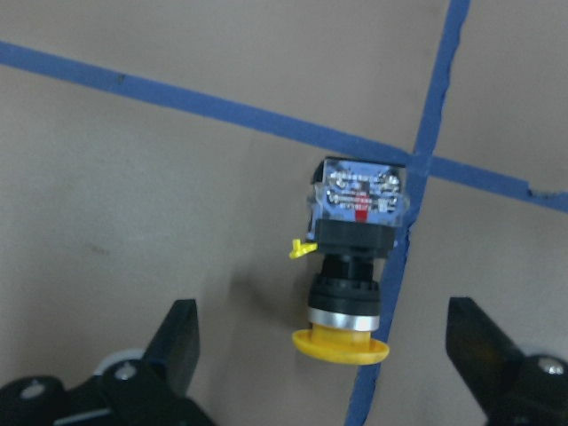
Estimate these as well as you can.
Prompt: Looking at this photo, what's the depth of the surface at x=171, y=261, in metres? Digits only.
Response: 0.181

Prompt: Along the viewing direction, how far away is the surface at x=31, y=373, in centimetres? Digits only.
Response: 17.5

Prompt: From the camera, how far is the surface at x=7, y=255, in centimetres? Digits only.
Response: 17.5

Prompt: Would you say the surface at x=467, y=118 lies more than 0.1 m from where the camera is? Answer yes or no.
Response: yes

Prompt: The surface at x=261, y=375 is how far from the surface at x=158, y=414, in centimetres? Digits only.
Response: 11.0

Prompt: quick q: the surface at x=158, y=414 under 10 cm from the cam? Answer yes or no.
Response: yes

